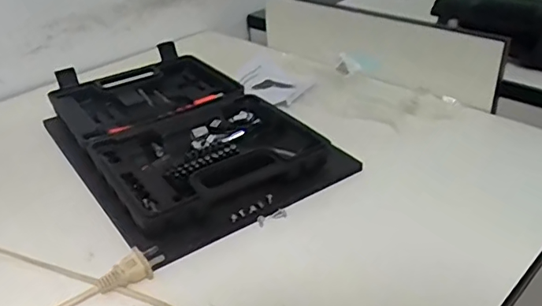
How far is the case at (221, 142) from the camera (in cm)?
61.2
